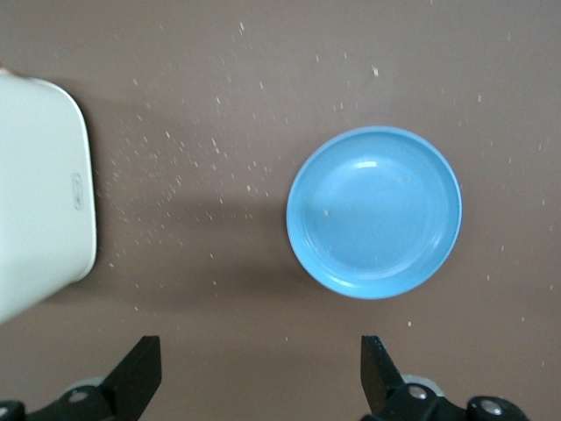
[request] Say the blue plate at pixel (374, 213) is blown rightward. Does it drift toward the middle or the edge of the image?
[reply] the edge
[request] If arms enter from the left and right edges of the photo and the nearer arm always does the grasp, should the left arm take the toaster?
[reply] yes
[request] If an object sitting exactly at the photo's centre swapped places with the toaster, which way would the toaster move, right or left?
[reply] right
